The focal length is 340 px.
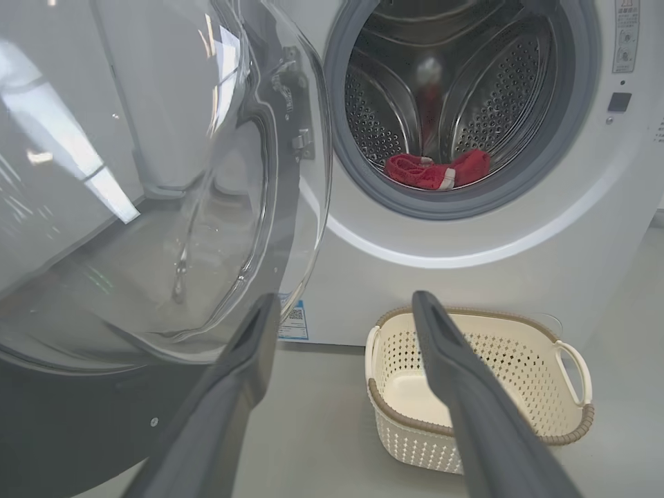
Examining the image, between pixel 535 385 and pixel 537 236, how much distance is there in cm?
22.4

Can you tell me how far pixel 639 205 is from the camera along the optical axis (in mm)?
412

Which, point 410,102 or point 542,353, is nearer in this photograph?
point 542,353

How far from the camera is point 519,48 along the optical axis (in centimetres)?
55.5

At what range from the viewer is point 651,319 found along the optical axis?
68.4 centimetres

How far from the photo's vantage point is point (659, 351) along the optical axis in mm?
615

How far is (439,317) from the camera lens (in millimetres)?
87

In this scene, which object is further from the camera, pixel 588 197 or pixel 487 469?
pixel 588 197

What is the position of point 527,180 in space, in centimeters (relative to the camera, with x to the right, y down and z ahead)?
(25.0, -8.7, 43.0)

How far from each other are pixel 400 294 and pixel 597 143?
32.5 centimetres

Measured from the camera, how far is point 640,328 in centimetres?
66.2

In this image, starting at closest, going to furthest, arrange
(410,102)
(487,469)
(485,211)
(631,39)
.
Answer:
(487,469), (631,39), (485,211), (410,102)

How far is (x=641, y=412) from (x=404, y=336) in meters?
0.39

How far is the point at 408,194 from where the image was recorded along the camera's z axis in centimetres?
47.4

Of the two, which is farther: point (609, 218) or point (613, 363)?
point (613, 363)

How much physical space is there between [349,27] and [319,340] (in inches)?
19.16

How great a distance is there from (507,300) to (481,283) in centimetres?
5.4

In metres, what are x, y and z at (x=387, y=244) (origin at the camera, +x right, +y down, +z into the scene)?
(0.083, -0.007, 0.513)

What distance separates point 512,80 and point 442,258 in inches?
14.21

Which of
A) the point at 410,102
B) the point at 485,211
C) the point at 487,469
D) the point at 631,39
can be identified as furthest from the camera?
the point at 410,102

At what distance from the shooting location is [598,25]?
333mm

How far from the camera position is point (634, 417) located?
1.666 ft

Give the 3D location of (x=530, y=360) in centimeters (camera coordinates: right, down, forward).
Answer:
(29.7, 16.7, 50.9)
